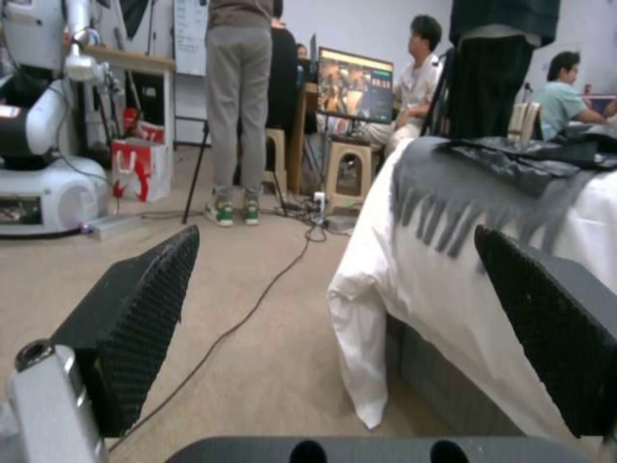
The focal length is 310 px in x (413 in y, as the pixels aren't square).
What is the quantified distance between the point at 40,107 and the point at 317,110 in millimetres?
1411

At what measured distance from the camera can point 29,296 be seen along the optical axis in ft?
3.309

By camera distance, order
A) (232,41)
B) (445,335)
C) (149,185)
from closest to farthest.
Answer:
(445,335), (232,41), (149,185)

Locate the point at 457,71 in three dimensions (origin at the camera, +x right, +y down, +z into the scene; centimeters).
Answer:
(58.5, -47.4, 124.0)

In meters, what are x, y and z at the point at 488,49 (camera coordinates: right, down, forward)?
(0.646, -0.492, 1.136)

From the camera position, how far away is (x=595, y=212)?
0.424 m

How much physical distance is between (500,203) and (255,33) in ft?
4.530

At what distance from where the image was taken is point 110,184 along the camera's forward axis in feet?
6.430

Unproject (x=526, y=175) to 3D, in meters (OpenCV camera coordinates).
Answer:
(0.359, -0.068, 0.520)

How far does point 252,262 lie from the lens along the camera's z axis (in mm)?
1451

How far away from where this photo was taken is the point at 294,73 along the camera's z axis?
2376mm

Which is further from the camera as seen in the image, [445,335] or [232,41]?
[232,41]

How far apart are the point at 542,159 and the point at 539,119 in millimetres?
2306

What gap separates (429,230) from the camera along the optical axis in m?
0.668

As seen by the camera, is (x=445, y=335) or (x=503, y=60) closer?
(x=445, y=335)

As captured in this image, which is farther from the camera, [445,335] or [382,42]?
[382,42]

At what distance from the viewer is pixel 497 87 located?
1.170 metres

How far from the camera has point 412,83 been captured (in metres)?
2.354

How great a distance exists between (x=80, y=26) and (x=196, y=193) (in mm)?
991

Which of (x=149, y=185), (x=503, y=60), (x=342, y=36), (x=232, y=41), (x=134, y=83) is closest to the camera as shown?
(x=503, y=60)

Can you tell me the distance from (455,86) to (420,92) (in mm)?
1078

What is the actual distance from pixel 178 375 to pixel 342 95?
1656mm

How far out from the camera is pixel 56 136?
1.353 metres
